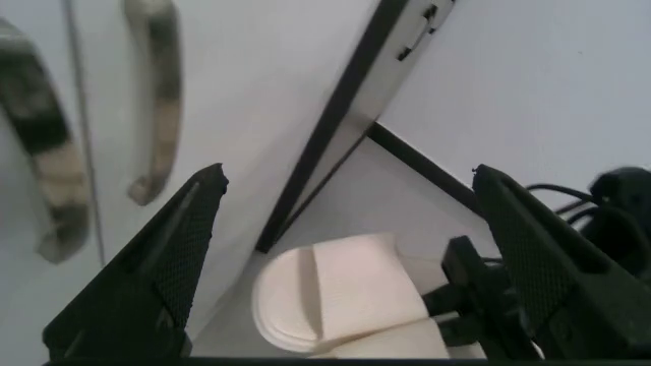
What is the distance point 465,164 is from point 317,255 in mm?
1038

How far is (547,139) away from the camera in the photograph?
102.3 cm

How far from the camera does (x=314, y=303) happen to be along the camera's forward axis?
27.4cm

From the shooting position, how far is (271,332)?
0.842 ft

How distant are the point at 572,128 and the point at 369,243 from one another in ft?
3.337

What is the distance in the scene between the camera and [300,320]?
263mm

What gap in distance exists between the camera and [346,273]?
27.5 cm

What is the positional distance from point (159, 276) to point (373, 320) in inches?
8.25

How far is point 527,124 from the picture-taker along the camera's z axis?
103.3 cm

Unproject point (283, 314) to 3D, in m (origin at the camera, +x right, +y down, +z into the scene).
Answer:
(-0.031, 0.102, 0.263)

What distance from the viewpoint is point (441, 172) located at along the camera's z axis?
1.200 meters

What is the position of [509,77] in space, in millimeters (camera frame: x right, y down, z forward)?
(571, -334, 999)

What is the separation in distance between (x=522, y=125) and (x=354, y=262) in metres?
1.005

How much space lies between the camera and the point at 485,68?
99.7 cm

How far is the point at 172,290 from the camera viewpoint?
0.285 feet

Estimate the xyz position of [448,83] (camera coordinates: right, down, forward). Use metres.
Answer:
(0.400, -0.328, 1.046)
